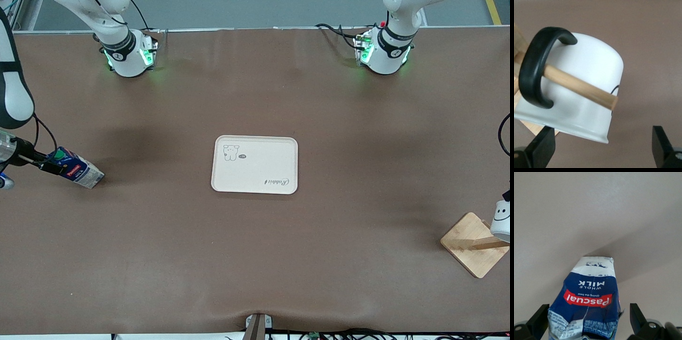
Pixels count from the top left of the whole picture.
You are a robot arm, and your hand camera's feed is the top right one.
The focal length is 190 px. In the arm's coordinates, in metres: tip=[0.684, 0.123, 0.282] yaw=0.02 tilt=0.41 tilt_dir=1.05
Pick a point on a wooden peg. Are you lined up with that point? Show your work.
Wooden peg: pixel (579, 85)
Where the gripper would land: (602, 137)
Offset right in the image ≈ -0.022 m
Offset up in the image ≈ 0.038 m
Image right, in the arm's axes = (cos(yaw), sin(yaw)) = (cos(0.02), sin(0.02)) = (1.000, 0.020)
Image up, in the arm's axes = (-sin(yaw), cos(yaw)) = (-0.020, 1.000)
Move = offset right × image right + offset up × image up = -0.022 × (1.000, 0.020) + 0.038 × (-0.020, 1.000) = (-0.023, 0.038) m
Goal = tip + move = (0.684, 0.123) + (-0.023, 0.038) = (0.661, 0.161) m
Length of the move = √((-0.023)² + 0.038²) = 0.044 m
Lined up (within 0.02 m)? 0.044 ≥ 0.02, so no
